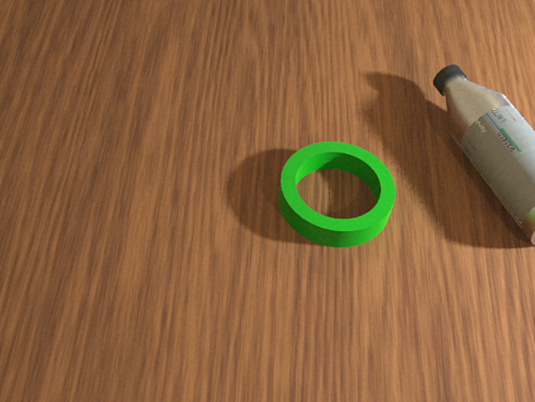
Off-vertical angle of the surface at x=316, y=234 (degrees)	0
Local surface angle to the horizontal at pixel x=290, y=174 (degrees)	0
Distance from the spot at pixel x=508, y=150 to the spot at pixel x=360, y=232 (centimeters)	15
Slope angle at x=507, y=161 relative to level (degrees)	47
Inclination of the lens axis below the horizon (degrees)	52
